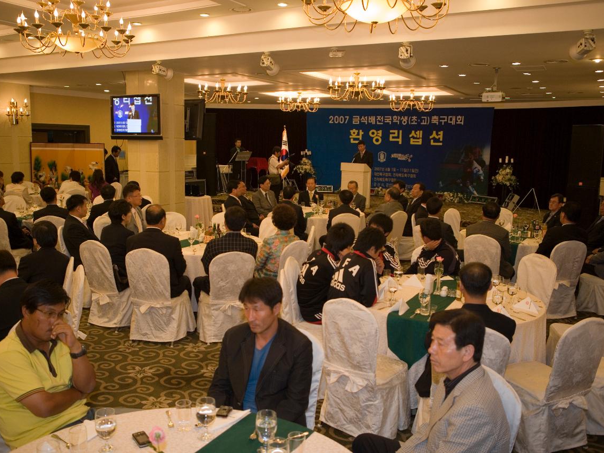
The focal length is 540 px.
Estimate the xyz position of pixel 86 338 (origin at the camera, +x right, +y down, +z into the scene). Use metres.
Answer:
(-2.22, 1.15, 5.59)

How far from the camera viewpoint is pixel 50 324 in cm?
260

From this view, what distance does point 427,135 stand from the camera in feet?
61.5

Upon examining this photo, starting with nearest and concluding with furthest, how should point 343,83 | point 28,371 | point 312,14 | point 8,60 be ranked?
point 28,371 → point 312,14 → point 8,60 → point 343,83

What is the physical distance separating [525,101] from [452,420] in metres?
16.4

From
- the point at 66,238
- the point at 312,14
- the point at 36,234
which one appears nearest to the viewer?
the point at 36,234

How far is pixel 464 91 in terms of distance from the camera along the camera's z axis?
13.6m

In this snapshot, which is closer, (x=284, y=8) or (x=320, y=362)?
(x=320, y=362)

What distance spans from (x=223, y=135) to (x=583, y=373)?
20174 millimetres

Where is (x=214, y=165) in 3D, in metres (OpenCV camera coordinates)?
(-2.71, -1.87, 16.79)

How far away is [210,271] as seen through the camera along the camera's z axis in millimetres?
5075

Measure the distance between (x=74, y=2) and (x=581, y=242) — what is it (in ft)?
19.8

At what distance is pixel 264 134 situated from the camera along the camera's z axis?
71.8ft

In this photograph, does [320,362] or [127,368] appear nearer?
[320,362]

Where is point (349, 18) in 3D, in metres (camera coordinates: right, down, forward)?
(0.61, -2.67, 6.97)

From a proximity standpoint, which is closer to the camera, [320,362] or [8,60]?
[320,362]

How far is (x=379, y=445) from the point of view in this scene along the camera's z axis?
105 inches

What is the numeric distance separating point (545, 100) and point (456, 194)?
12.9 ft

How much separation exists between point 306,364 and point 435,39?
16.9 feet

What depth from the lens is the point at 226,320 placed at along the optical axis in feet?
17.5

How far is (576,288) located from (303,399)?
5378 mm

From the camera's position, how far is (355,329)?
11.5 feet

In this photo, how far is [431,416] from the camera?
247 centimetres
